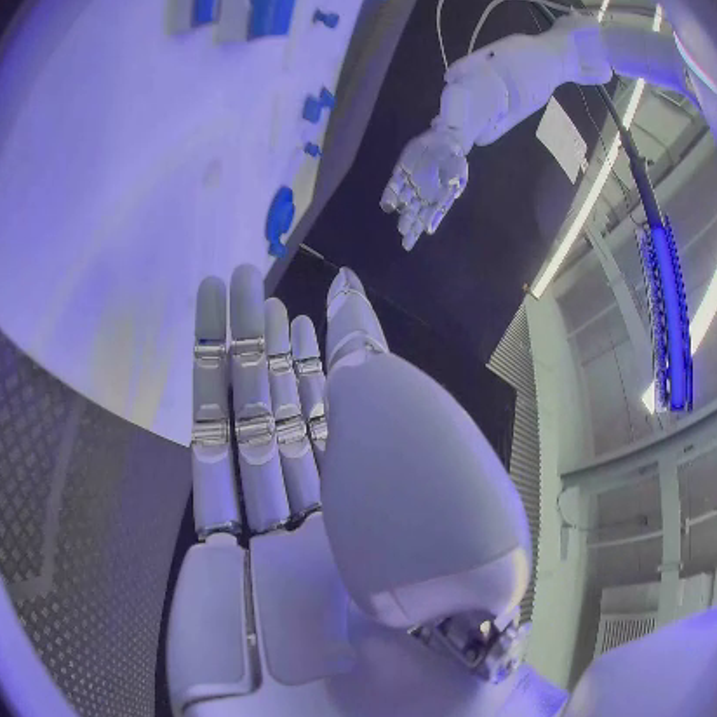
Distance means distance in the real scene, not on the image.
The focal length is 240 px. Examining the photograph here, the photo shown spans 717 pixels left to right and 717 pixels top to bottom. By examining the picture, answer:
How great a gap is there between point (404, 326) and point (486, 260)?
46.9cm

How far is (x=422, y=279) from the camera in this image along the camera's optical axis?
1.05 m

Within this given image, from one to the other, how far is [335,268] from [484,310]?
0.76 m

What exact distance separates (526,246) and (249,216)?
46.08 inches

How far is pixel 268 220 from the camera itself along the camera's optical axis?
0.26m

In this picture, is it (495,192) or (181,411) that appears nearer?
(181,411)

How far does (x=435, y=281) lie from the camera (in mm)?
1048

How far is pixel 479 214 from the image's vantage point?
2.881 ft

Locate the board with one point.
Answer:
[119, 180]

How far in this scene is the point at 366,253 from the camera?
1.04 metres

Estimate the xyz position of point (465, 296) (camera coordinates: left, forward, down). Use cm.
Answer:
(-51.9, 106.2, -24.5)

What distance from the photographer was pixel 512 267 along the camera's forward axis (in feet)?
3.12

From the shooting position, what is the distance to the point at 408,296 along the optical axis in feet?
3.63

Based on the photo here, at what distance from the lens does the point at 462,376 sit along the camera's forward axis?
114.8 centimetres

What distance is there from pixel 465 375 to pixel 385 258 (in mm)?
635

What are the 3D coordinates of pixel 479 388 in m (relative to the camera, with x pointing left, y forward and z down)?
(-0.644, 1.148, 0.128)

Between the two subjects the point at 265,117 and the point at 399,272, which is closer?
the point at 265,117

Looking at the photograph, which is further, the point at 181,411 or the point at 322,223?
the point at 322,223
